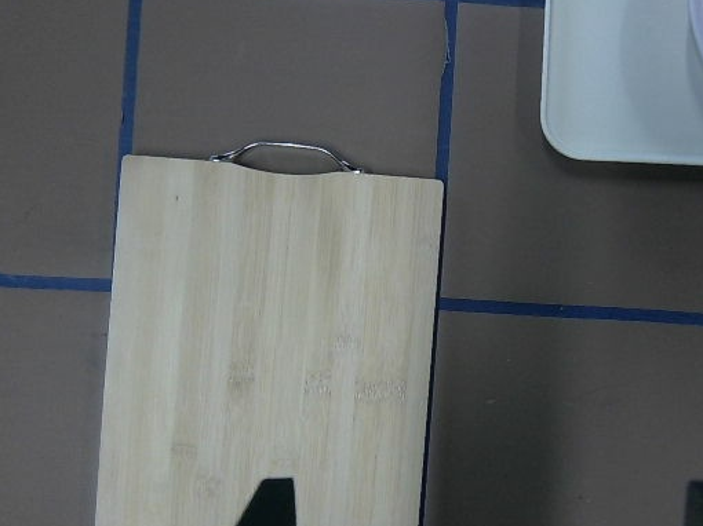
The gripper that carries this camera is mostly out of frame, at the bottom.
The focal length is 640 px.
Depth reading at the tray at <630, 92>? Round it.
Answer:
approximately 50 centimetres
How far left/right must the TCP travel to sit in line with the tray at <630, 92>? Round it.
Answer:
right by 14 centimetres
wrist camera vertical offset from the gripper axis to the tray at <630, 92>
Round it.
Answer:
up by 16 centimetres
